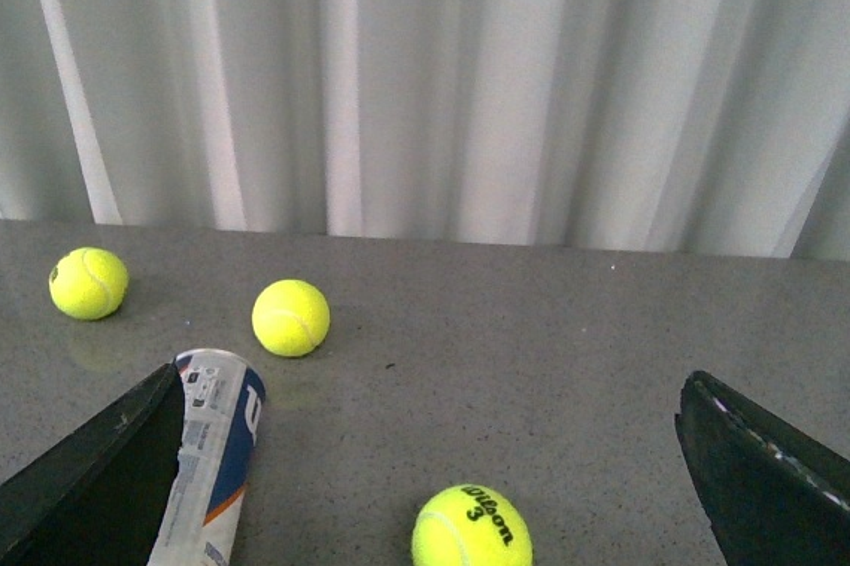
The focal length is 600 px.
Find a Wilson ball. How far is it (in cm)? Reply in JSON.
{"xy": [473, 542], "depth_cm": 30.7}
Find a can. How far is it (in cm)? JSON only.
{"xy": [209, 459], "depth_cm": 35.0}
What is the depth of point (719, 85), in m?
0.63
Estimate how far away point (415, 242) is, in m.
0.71
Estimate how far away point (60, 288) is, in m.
0.54
